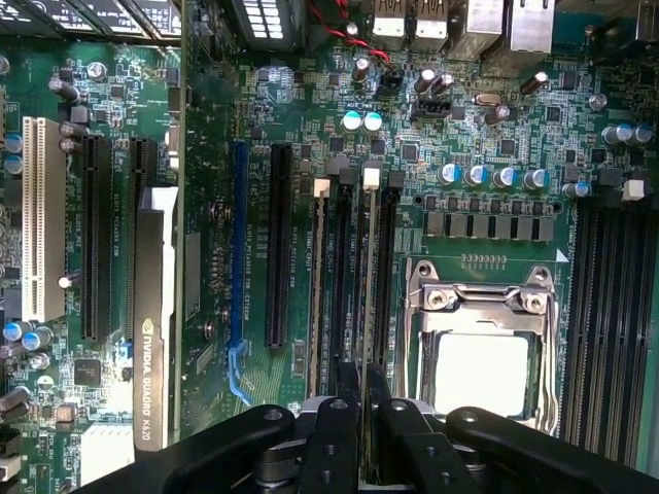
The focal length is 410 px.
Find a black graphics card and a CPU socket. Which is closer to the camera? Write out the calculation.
Black graphics card: at (155, 320), depth ≈ 11.7 cm
CPU socket: at (479, 360), depth ≈ 18.6 cm
Compare the depths: 11.7 < 18.6
Answer: black graphics card
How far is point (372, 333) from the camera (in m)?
0.19
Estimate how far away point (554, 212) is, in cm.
19.1
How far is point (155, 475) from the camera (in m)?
0.08
